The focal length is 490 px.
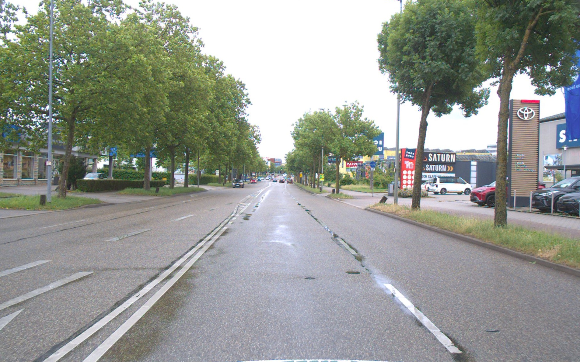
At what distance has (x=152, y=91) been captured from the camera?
101 ft

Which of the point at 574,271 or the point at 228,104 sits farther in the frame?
the point at 228,104

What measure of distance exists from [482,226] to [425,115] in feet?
25.9

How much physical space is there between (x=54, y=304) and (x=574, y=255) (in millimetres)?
8366

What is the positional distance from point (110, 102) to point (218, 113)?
68.4 ft

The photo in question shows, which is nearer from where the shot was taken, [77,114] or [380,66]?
[380,66]

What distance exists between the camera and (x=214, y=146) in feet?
165

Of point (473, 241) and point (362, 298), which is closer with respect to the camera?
point (362, 298)

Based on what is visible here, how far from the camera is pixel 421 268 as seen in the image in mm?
8505

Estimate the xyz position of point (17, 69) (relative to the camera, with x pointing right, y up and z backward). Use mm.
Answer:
(-15428, 6021, -27964)

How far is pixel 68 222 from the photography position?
17210 millimetres

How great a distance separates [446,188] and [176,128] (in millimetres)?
30682

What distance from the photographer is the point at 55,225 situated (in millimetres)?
16483

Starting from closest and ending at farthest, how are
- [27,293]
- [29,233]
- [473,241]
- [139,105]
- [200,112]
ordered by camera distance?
[27,293] → [473,241] → [29,233] → [139,105] → [200,112]

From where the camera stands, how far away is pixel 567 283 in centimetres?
735

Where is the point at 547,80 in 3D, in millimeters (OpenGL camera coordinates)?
(8006, 2977, -15181)

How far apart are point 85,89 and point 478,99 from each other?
762 inches

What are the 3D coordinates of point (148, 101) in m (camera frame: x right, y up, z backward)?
(-8.76, 4.70, -30.54)

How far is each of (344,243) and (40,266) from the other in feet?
21.4

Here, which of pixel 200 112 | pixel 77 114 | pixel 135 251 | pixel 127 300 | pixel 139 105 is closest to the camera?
pixel 127 300

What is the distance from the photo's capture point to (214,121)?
160 feet

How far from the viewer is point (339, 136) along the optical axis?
143ft

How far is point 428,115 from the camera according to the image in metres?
20.8
